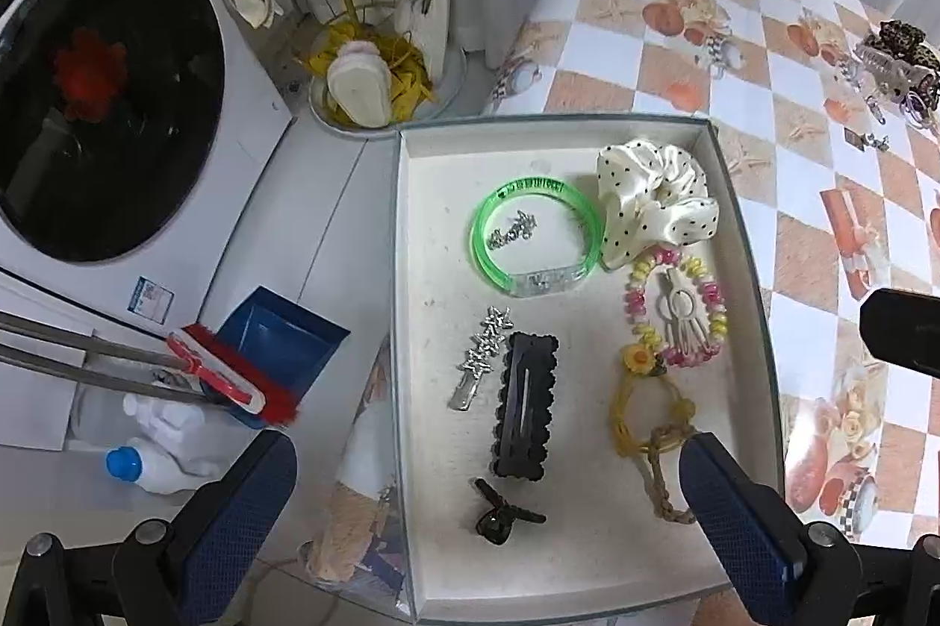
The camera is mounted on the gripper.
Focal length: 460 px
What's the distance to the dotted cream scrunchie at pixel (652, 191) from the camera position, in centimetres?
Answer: 25.3 cm
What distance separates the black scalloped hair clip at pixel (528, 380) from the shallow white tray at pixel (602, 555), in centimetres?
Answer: 11.3 cm
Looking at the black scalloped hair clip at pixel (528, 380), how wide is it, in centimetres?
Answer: 2.8 cm
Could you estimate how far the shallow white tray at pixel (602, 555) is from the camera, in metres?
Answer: 0.229 m
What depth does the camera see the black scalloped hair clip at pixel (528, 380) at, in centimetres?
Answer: 25.3 cm
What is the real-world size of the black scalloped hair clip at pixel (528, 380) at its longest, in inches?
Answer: 3.1 in
